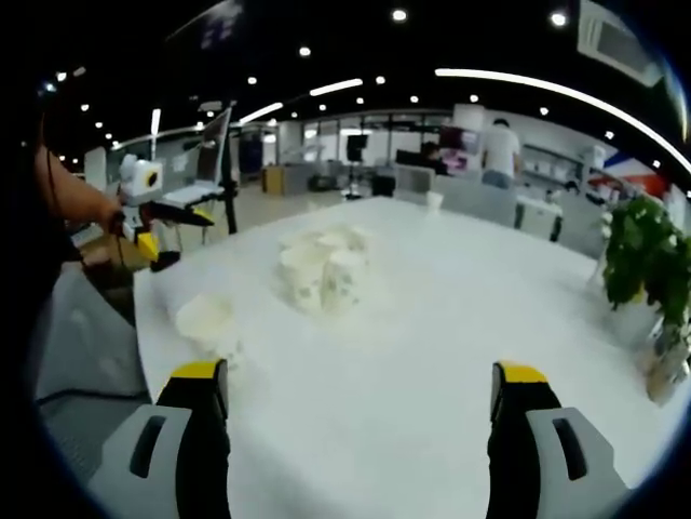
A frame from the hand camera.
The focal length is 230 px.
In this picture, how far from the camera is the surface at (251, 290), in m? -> about 0.385 m
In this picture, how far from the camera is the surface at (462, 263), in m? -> about 0.514 m
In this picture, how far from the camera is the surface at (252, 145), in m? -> about 4.758 m
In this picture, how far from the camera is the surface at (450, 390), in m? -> about 0.214 m
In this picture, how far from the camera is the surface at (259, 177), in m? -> about 5.081 m
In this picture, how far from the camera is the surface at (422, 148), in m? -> about 2.237 m
